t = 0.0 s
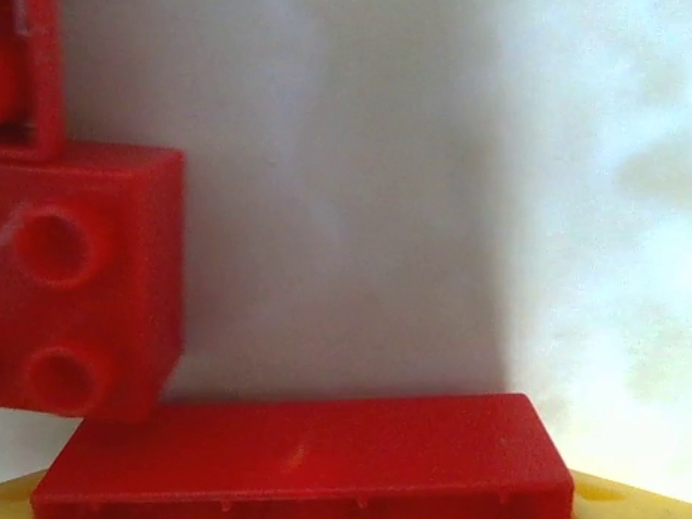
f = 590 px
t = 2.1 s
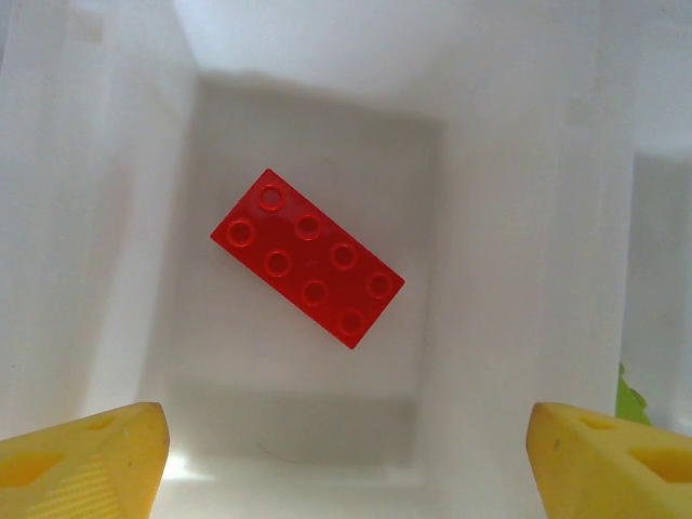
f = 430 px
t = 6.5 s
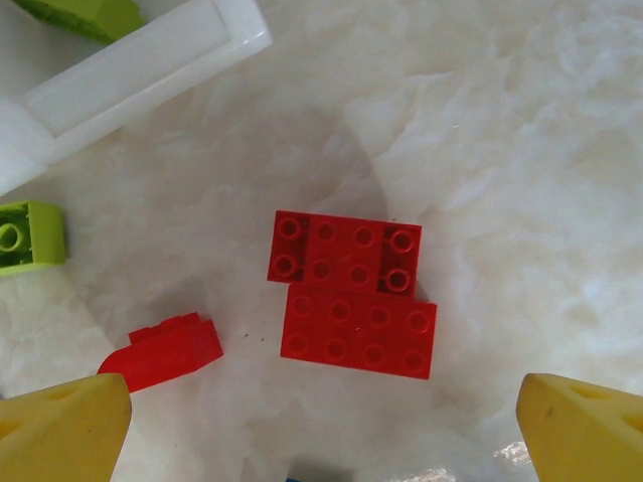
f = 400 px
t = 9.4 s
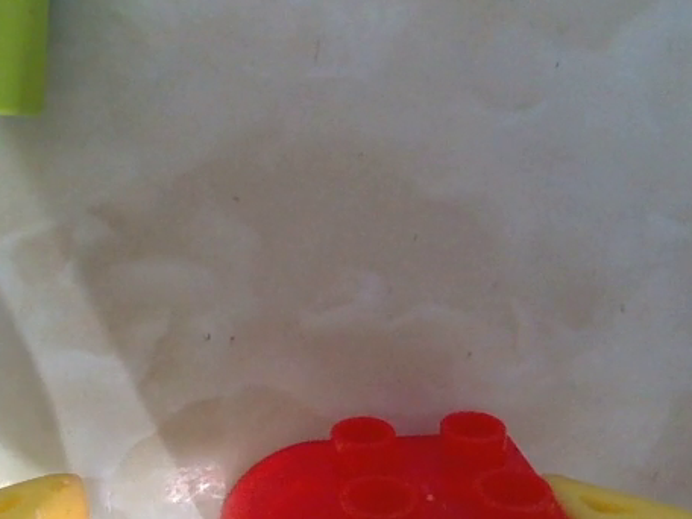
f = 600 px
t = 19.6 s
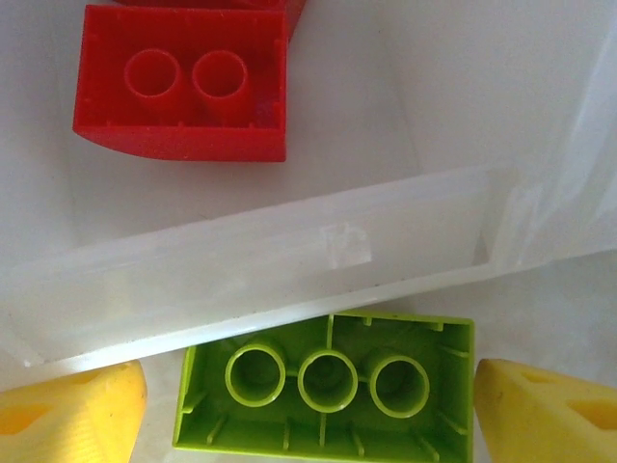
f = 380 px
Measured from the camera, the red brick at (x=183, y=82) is 9.0 cm away.
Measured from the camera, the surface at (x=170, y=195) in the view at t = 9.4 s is 8.5 cm away.
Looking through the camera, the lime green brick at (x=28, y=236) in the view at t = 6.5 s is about 19.2 cm away.
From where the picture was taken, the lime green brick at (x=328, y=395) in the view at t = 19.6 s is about 8.7 cm away.
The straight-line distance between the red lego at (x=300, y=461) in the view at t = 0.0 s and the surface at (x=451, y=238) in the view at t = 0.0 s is 3.6 cm.
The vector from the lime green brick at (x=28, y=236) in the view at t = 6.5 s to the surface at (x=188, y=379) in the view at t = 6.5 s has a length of 10.5 cm.
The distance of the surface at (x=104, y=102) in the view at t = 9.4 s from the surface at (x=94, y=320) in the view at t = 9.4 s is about 3.2 cm.
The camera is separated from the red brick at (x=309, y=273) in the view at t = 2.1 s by 14.6 cm.
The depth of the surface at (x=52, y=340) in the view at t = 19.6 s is 6.8 cm.
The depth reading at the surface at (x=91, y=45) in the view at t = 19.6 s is 8.6 cm.
